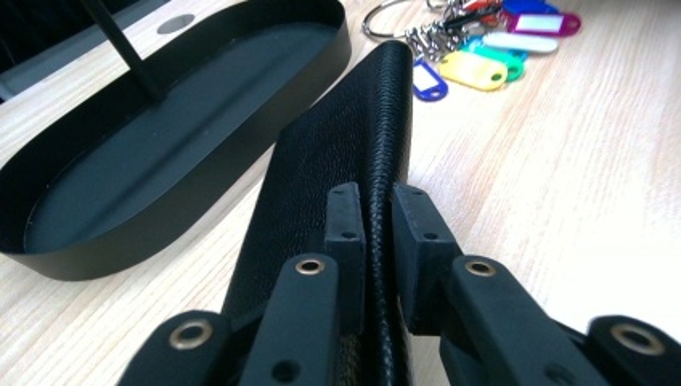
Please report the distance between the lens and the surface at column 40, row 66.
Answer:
121.8 cm.
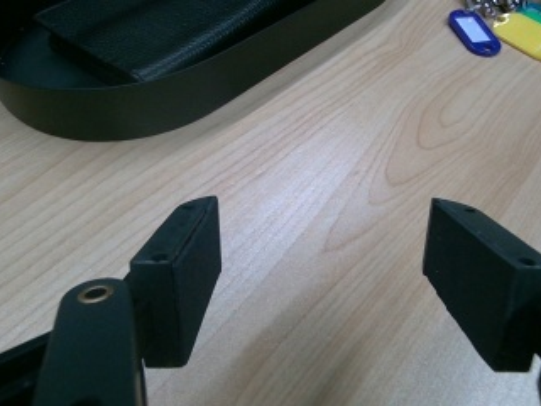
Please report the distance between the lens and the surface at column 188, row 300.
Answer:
7.5 cm.
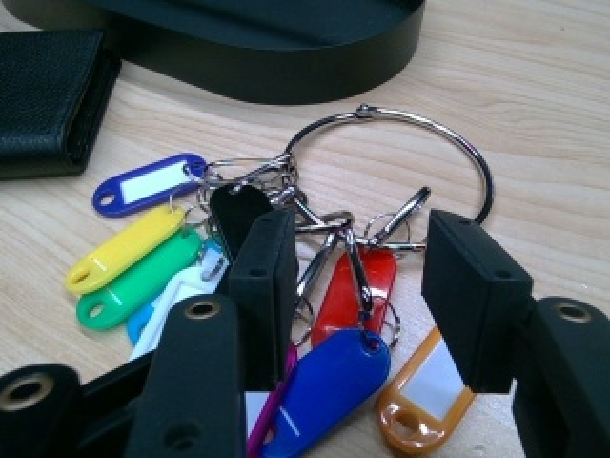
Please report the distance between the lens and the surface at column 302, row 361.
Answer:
12.2 cm.
